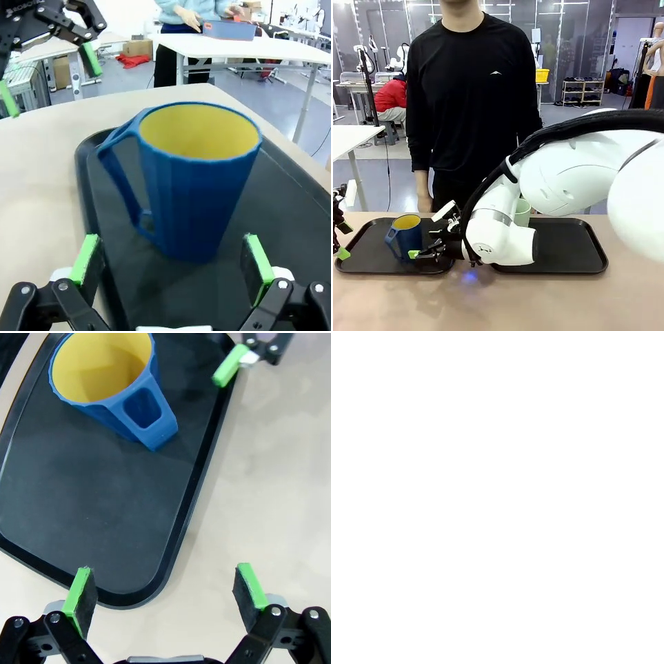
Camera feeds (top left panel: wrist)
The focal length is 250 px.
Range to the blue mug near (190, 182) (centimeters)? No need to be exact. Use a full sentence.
The blue mug near (190, 182) lies at roughly 13 cm from the camera.

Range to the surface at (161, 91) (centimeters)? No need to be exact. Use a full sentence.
The surface at (161, 91) lies at roughly 52 cm from the camera.

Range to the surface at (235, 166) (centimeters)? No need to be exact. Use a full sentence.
The surface at (235, 166) lies at roughly 13 cm from the camera.

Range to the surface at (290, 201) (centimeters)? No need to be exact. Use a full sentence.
The surface at (290, 201) lies at roughly 26 cm from the camera.

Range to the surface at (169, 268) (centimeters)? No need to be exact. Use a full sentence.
The surface at (169, 268) lies at roughly 20 cm from the camera.

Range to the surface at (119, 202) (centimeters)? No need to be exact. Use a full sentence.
The surface at (119, 202) lies at roughly 26 cm from the camera.

